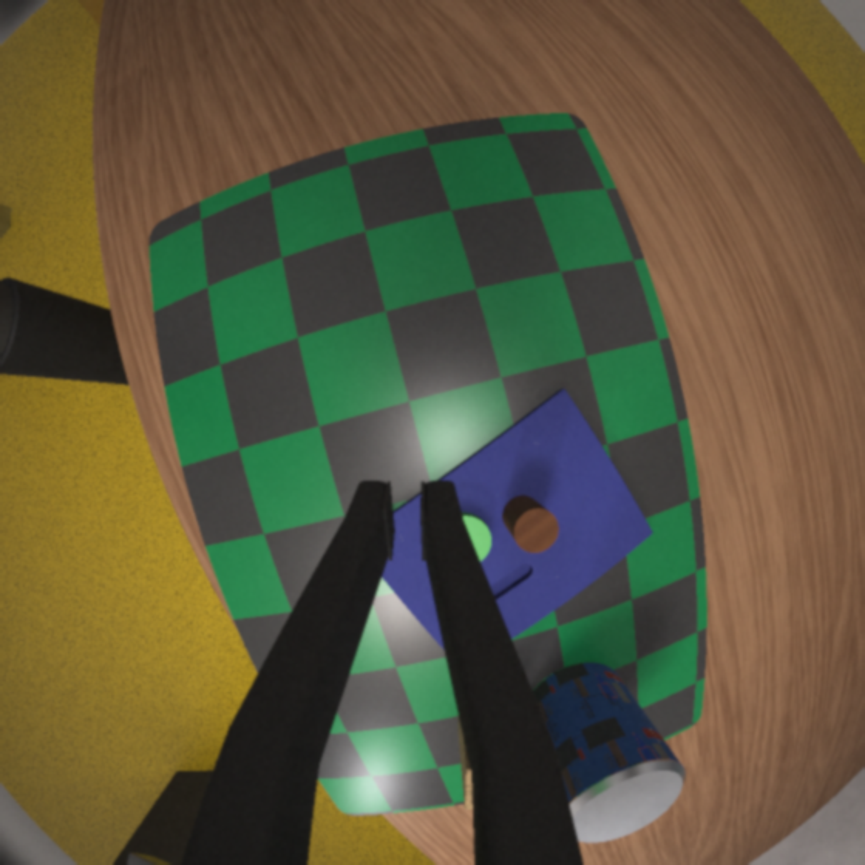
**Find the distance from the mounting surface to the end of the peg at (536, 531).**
about 0.034 metres

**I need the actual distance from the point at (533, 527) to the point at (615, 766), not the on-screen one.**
about 0.134 metres

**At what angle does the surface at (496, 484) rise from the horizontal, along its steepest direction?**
about 0 degrees

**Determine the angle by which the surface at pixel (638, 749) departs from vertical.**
about 0 degrees

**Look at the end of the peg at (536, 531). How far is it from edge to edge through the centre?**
about 0.023 metres

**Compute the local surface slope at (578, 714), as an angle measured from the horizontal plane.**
about 90 degrees

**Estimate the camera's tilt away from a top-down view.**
about 2 degrees

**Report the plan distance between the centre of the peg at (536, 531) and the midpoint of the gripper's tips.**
about 0.065 metres

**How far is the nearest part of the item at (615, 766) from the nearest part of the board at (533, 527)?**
about 0.046 metres

